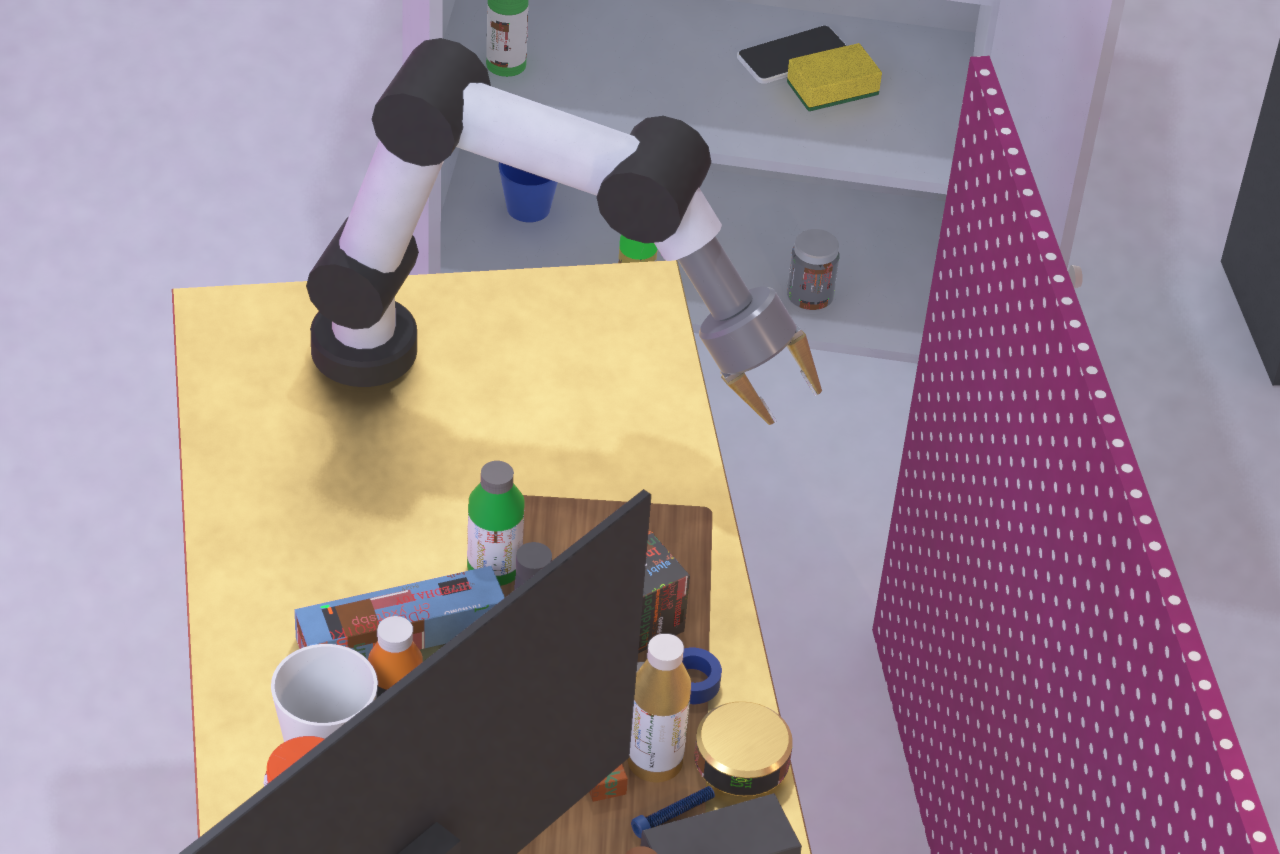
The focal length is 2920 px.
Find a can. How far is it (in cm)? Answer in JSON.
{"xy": [743, 748], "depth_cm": 255.4}
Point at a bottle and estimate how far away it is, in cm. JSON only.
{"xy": [495, 522], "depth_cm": 265.4}
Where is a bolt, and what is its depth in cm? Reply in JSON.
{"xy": [671, 811], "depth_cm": 252.7}
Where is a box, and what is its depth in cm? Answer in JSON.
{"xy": [412, 602], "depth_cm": 264.3}
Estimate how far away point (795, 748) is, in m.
3.417
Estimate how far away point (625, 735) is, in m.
2.370
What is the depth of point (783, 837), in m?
2.469
